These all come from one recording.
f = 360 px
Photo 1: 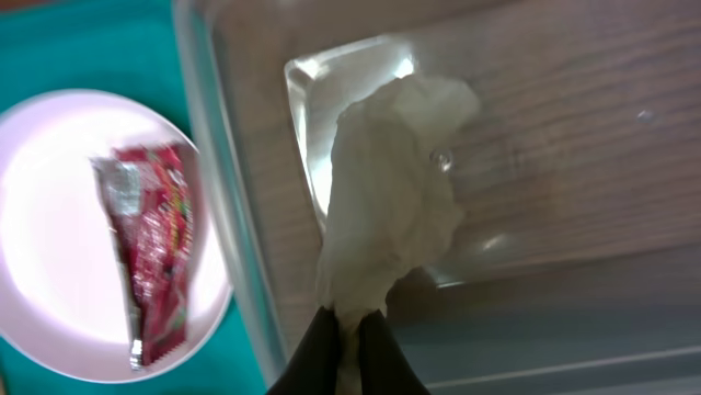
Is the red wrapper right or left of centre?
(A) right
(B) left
(B)
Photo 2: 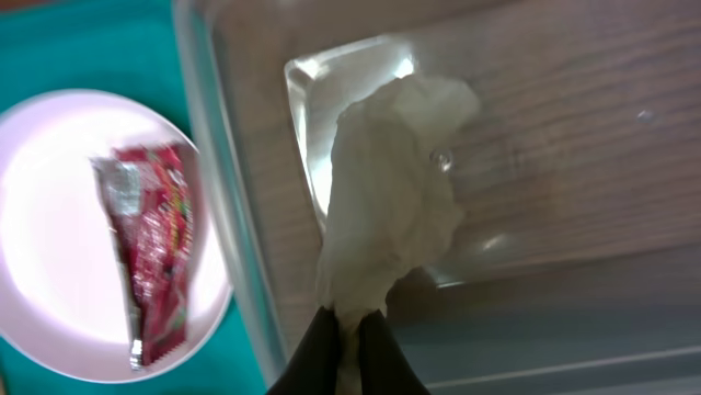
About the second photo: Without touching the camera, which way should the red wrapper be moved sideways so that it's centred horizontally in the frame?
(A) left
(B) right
(B)
